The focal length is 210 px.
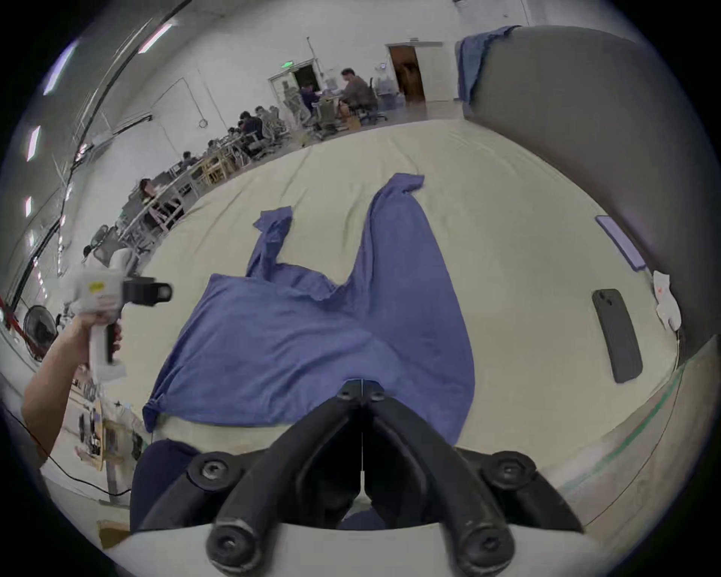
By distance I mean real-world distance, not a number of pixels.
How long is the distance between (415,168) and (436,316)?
47.6cm

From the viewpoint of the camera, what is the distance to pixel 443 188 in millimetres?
452

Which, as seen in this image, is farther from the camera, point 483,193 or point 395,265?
point 483,193

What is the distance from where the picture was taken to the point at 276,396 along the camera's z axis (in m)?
0.252

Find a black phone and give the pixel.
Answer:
(619,335)

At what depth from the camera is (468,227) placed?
0.356 meters

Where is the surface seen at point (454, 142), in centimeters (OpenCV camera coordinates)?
(36.0, -55.5, 63.7)

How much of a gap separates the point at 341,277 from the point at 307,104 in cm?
409.6

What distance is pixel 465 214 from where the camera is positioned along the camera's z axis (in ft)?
1.244

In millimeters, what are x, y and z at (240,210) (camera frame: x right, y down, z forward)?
(-467, -307, 713)

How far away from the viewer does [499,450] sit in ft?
0.511

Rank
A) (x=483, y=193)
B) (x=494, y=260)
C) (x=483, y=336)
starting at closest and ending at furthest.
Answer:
(x=483, y=336)
(x=494, y=260)
(x=483, y=193)

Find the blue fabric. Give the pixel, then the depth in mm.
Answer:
[291, 342], 297 mm

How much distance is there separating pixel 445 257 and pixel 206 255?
27.09 inches

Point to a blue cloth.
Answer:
(477,58)

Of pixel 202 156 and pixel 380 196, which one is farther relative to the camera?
pixel 202 156

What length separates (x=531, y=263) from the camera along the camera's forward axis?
0.908 feet

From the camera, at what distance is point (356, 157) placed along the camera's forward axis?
2.358 ft

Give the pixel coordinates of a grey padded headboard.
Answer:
[585,116]

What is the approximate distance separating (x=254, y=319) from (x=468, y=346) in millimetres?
332

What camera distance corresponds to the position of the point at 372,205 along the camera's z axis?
0.457 metres
